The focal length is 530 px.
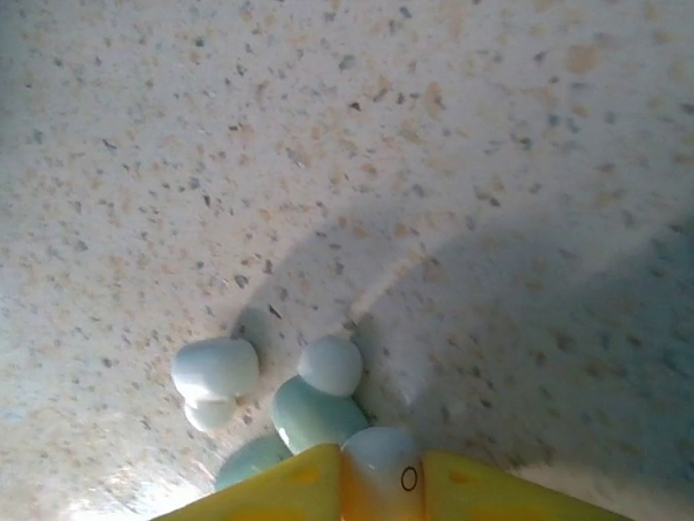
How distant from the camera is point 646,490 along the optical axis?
0.076m

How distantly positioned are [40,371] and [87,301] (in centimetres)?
5.0

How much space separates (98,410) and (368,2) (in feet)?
0.492

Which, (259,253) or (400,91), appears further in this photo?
(259,253)

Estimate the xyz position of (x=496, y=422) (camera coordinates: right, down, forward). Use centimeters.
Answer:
(2.6, 2.8, 9.0)

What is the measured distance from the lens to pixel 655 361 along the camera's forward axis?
73 mm

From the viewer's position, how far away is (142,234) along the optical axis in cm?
14.6

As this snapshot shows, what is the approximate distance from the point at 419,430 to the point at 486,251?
0.123 feet

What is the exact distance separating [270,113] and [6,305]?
15.5 centimetres

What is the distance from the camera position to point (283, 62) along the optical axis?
4.27 inches

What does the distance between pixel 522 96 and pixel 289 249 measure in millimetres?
57

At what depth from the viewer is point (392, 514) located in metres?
0.083

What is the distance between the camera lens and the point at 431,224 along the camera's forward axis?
0.304 ft

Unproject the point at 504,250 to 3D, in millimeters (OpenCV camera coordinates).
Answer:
(26, -2, 85)

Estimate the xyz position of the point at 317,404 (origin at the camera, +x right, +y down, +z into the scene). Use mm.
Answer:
(-6, 28, 101)

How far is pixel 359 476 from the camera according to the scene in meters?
0.085

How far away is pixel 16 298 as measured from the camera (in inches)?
7.85

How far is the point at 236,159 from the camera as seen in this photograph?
120mm

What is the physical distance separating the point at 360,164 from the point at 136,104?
0.073 m

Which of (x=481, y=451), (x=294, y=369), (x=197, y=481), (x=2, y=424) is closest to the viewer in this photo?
(x=481, y=451)

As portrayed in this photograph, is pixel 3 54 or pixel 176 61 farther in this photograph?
pixel 3 54

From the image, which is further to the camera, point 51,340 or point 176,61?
point 51,340

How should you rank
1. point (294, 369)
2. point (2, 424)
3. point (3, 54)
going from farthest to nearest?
point (2, 424) > point (3, 54) > point (294, 369)
